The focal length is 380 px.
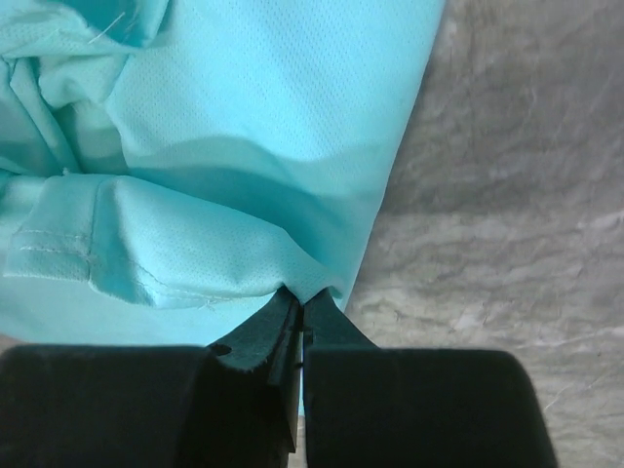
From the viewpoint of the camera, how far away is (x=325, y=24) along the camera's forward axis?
0.394 ft

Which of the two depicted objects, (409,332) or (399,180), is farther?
(409,332)

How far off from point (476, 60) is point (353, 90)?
0.043 metres

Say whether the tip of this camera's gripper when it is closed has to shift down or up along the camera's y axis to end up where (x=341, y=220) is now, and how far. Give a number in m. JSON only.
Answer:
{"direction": "up", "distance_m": 0.023}

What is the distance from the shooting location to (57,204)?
0.146 meters

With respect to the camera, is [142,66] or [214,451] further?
[142,66]

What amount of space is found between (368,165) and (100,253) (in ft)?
0.343

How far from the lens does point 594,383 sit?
204 mm

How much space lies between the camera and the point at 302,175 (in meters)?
0.148

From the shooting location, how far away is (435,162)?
0.494 ft

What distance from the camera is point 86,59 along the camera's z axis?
137 millimetres

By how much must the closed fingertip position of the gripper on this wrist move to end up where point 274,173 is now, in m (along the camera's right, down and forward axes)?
(-0.012, -0.042, 0.001)

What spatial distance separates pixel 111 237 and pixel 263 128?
0.070 m

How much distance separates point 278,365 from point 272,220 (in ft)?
0.402

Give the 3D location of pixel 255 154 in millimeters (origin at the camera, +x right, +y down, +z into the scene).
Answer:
(-25, -30, 149)

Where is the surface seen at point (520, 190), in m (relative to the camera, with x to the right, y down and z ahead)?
(0.079, -0.017, 0.151)

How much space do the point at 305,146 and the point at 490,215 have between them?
0.271ft

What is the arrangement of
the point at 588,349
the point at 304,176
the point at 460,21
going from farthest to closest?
the point at 588,349
the point at 304,176
the point at 460,21

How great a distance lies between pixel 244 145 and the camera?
0.485 feet

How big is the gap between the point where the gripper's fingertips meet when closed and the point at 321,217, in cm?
2.6

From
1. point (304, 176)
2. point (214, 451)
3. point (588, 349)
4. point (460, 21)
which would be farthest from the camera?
point (588, 349)

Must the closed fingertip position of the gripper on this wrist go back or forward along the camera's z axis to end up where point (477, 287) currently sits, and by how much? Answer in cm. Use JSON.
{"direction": "forward", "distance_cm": 3.2}

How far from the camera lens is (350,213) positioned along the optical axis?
0.507 feet

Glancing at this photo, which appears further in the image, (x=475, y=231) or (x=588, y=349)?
(x=588, y=349)

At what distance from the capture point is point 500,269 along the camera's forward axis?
0.173 m

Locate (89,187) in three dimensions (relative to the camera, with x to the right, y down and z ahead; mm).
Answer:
(-89, -17, 147)

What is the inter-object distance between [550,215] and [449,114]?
2.39 inches
